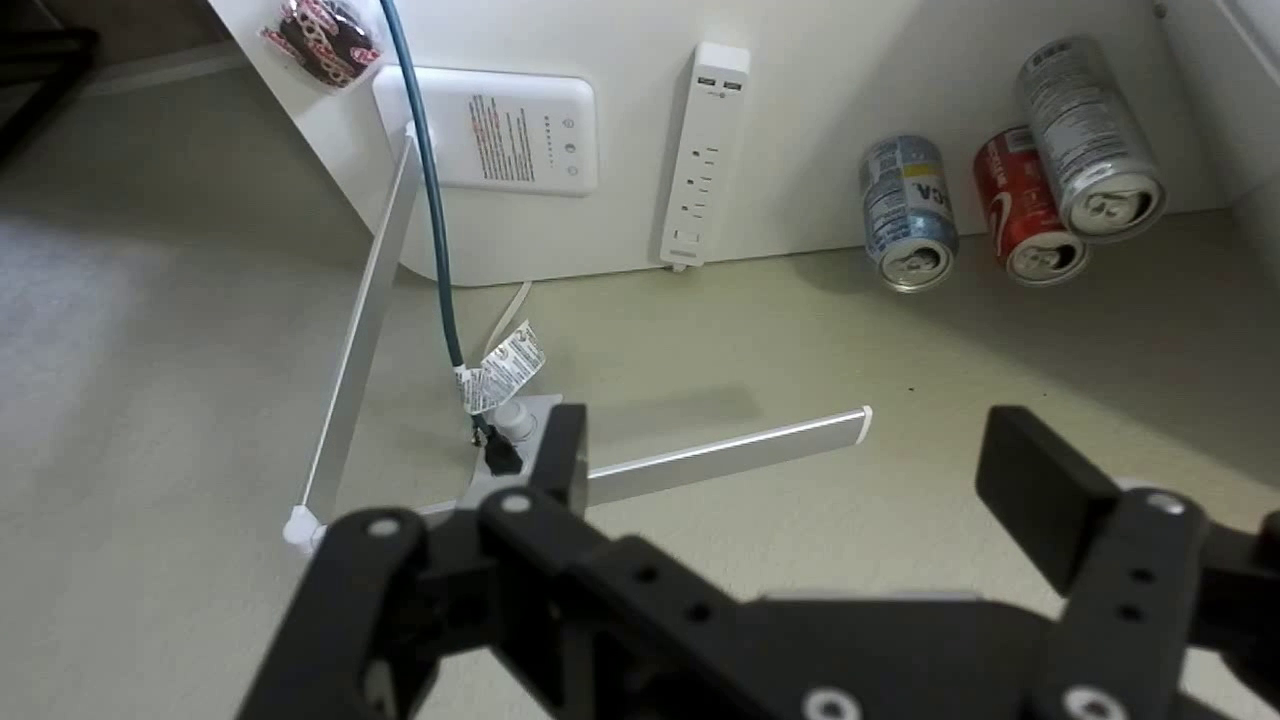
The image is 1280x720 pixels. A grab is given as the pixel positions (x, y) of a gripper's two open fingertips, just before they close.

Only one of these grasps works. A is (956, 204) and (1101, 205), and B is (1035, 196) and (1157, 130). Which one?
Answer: B

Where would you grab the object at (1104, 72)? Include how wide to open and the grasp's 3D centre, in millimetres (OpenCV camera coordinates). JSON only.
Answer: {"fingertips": [[1036, 203], [1175, 148]], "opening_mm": 77, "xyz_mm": [286, -115, 458]}

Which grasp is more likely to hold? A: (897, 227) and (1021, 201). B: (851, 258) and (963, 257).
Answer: B

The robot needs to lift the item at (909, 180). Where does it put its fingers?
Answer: [[853, 244], [970, 222]]

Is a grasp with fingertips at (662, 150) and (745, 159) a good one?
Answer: Yes

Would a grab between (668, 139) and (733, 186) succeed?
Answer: Yes

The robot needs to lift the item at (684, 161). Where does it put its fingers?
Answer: [[665, 155], [740, 168]]

